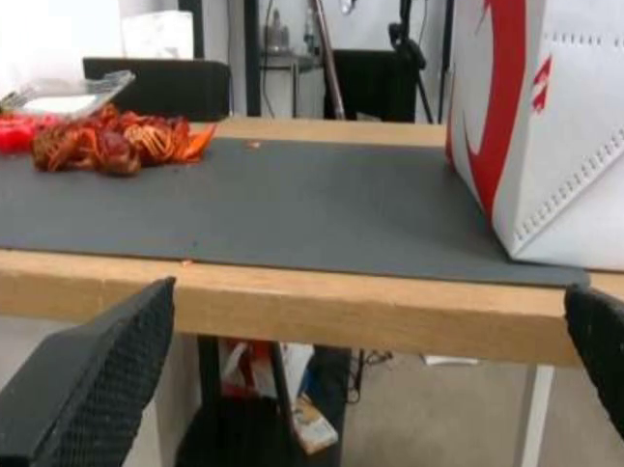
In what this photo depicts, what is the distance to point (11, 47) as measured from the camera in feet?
3.090

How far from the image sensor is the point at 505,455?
1.374 m

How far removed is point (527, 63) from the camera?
0.260m

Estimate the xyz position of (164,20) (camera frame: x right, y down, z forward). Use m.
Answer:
(-0.259, -0.281, 0.850)

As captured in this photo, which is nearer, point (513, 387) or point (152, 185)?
point (152, 185)

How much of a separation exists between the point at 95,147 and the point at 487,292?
389mm

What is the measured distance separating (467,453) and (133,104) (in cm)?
116.8

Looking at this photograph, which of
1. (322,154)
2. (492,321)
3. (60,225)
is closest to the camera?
(492,321)

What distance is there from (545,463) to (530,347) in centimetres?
131.3

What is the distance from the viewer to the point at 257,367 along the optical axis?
1.389m

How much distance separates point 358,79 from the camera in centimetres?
278.3

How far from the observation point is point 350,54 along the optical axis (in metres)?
2.780

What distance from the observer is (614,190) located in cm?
25.6

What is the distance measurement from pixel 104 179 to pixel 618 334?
0.453 meters

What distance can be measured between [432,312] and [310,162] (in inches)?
12.66

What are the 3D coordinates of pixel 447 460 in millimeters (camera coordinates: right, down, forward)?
(409, 513, 1354)

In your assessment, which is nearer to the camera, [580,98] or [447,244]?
[580,98]

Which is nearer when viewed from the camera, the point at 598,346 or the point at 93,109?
the point at 598,346

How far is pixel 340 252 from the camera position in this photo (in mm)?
287

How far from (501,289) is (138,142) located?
38.8 cm

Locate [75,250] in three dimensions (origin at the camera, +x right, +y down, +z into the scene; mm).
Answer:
(-150, 9, 301)

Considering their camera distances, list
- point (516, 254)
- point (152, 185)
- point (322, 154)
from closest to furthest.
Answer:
point (516, 254) < point (152, 185) < point (322, 154)

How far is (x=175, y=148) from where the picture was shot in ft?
1.751
